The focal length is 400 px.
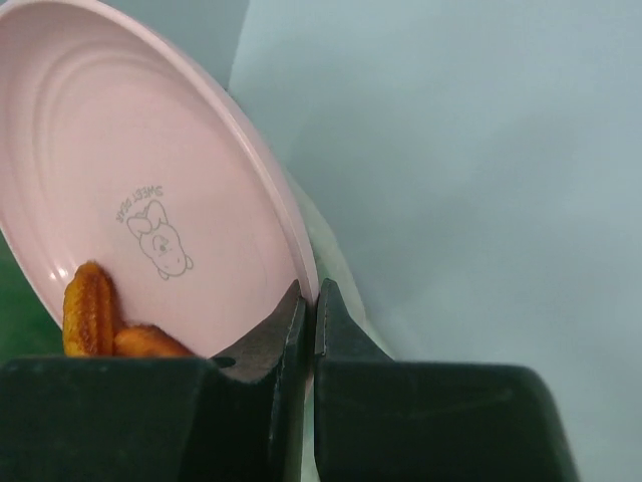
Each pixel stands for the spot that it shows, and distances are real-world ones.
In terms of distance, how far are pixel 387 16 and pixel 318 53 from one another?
0.311 feet

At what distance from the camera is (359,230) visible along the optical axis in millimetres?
482

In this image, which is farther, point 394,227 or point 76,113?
point 394,227

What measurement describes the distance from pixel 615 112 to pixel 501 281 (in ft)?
0.563

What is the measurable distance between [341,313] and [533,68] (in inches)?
9.60

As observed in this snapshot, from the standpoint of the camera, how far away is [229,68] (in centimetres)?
51.8

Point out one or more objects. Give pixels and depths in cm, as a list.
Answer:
- pink plate [150,191]: 17.2 cm

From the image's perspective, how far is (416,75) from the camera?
1.072 feet

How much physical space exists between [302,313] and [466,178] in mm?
273

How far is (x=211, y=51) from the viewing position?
0.472 meters

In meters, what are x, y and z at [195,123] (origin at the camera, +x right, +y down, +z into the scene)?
(-0.049, -0.043, 0.146)

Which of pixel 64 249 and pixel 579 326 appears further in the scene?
pixel 579 326

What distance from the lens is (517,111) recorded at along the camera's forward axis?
282mm

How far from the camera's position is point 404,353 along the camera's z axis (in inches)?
21.05

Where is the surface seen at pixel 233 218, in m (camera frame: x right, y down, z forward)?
(-0.037, -0.008, 0.155)

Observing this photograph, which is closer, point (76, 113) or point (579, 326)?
point (76, 113)

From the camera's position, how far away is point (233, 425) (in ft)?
0.145

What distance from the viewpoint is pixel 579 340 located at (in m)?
0.332
